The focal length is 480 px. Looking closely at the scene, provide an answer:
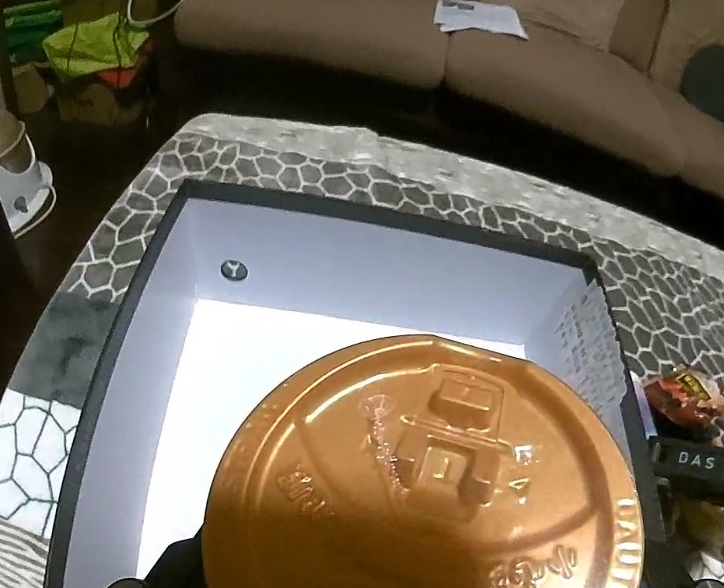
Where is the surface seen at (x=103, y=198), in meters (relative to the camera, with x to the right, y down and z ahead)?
(-0.607, -0.240, 0.998)

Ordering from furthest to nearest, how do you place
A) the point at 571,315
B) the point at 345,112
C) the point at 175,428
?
1. the point at 345,112
2. the point at 571,315
3. the point at 175,428

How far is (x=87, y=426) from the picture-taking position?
183 mm

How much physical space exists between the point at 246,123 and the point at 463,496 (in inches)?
21.78

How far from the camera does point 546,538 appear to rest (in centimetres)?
7.2

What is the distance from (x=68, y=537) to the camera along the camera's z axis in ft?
0.502

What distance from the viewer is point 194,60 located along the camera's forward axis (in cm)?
97.1

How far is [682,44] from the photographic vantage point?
1.143m

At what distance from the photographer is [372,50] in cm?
92.3

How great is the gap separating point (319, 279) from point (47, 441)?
0.233m

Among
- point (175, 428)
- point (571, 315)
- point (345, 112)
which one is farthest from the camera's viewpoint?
point (345, 112)

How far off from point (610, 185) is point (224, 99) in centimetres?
94.9

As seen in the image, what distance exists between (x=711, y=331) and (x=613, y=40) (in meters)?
1.188

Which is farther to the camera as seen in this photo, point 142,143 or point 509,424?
point 142,143

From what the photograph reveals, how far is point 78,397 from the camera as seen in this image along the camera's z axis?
30.0cm

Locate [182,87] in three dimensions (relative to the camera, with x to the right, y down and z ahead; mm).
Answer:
(-443, -512, 1039)

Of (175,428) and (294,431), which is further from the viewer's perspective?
(175,428)

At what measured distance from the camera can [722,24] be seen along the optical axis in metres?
1.059

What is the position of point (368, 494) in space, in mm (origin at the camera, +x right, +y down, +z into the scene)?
(1, 35, 80)

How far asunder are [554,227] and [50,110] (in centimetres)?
149.3

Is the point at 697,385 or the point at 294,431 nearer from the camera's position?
the point at 294,431

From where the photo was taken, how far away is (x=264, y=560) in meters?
0.072

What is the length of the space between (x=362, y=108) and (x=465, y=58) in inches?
9.91
